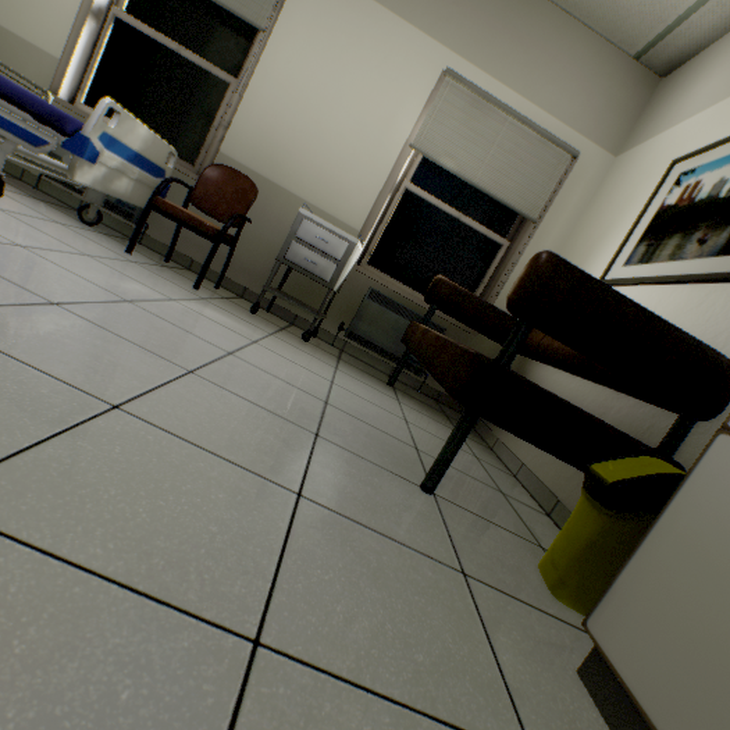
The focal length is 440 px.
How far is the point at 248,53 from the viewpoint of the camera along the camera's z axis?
12.8 ft

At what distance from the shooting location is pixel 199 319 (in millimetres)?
2425

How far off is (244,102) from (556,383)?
10.9 feet

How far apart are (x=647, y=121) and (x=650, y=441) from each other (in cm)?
306

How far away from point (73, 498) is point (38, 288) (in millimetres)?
1200

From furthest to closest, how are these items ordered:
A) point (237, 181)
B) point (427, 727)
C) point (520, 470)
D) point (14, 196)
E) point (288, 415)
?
point (237, 181), point (14, 196), point (520, 470), point (288, 415), point (427, 727)

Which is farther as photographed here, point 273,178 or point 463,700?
point 273,178

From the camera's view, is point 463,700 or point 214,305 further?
point 214,305

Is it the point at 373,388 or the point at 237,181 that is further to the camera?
the point at 237,181

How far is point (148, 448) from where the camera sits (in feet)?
3.28

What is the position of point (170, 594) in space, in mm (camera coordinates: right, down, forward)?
(-291, 345, 658)

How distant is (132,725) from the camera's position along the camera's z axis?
47 cm

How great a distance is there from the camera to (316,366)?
2.83 m

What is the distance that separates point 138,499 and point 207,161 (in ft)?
12.1

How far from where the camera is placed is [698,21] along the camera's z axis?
315 cm

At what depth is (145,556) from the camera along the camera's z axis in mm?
703

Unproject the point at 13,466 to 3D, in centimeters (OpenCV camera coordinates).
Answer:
(-59, 17, 75)

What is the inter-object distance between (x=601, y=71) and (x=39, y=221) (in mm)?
4337

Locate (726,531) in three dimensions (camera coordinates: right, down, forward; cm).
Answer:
(67, 31, 80)

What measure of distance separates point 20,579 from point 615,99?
4.83m

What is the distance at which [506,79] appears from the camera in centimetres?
378

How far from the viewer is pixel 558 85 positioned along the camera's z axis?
12.5 feet

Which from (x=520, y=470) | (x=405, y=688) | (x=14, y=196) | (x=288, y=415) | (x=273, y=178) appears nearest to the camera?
(x=405, y=688)
